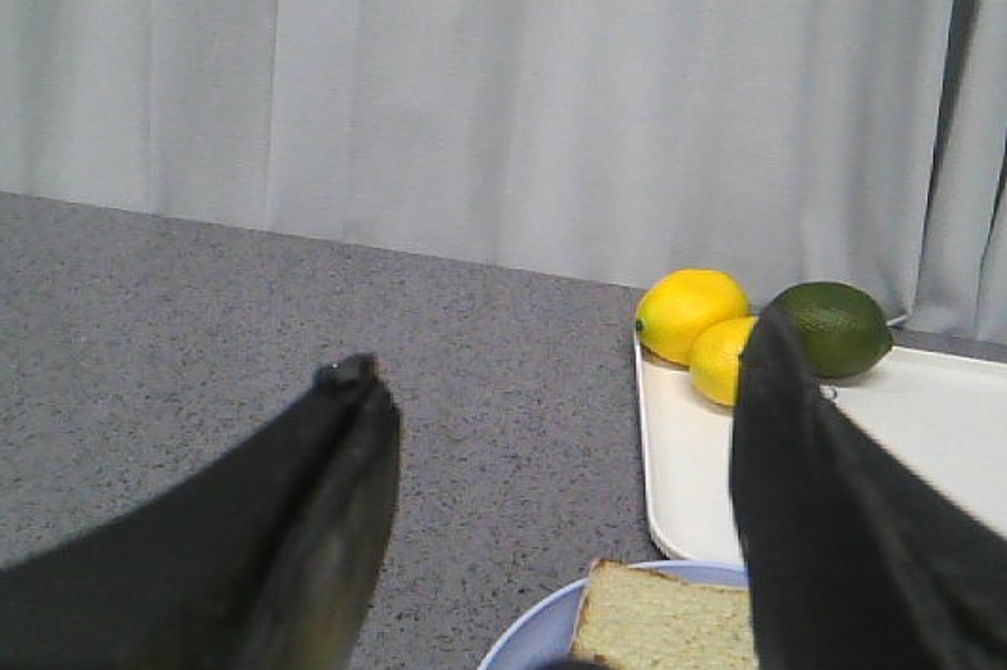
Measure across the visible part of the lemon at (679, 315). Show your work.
Actual span ≈ 7.6 cm
Edges: (644, 343), (729, 277)
Span in the image = sqrt((729 - 644)^2 + (343 - 277)^2) = 108 px
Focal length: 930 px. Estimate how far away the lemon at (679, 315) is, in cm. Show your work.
Depth = focal length * actual span / span in the image = 930 * 7.6 / 108 = 65.4 cm
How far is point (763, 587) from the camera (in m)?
0.107
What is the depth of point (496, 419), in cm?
56.1
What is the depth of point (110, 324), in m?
0.589
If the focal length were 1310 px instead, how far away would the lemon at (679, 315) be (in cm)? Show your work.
Depth = focal length * actual span / span in the image = 1310 * 7.6 / 108 = 92.2 cm
